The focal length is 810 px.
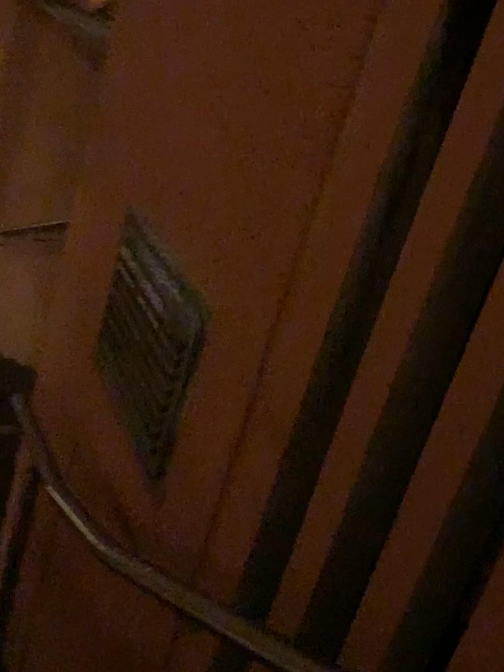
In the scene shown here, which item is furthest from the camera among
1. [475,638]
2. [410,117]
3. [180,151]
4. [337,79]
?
[180,151]

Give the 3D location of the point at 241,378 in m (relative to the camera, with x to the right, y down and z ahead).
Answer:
(-0.02, 0.06, 1.24)

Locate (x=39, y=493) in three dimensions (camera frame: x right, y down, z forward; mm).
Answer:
(-598, 438, 2330)

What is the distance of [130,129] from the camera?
180cm

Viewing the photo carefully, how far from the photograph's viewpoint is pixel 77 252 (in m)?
2.05

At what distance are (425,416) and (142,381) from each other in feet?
2.27

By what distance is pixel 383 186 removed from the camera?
3.25 ft

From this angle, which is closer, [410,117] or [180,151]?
[410,117]

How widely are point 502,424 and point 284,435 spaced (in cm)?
34

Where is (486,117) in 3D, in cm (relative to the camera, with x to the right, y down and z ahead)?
(25, -23, 84)

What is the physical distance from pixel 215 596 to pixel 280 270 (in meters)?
0.48

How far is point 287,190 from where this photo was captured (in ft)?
3.70

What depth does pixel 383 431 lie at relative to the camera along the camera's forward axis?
101 cm

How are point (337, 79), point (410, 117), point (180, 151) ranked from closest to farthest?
point (410, 117)
point (337, 79)
point (180, 151)

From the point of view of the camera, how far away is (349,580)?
3.67ft

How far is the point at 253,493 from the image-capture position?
3.88 ft

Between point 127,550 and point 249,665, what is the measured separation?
0.38 m

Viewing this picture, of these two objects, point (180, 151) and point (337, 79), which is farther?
point (180, 151)

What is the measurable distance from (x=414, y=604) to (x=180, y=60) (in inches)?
42.2

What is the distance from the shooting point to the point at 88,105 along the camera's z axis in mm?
4245

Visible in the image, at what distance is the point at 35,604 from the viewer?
86.3 inches

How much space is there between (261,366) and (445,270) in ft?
1.19
